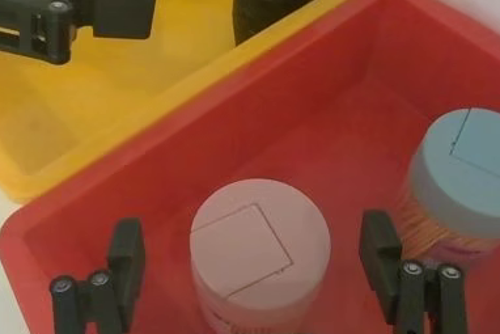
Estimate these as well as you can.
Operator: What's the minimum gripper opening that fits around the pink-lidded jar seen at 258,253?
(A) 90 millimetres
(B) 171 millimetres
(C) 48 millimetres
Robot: C
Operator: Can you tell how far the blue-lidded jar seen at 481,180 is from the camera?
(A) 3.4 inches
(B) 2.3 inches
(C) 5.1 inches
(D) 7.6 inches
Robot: D
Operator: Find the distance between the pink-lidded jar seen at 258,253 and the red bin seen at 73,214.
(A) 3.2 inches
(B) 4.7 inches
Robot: A
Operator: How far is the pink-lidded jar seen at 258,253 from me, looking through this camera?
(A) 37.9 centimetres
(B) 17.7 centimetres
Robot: B
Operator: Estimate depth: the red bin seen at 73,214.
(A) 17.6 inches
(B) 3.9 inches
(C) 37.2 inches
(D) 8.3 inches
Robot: D
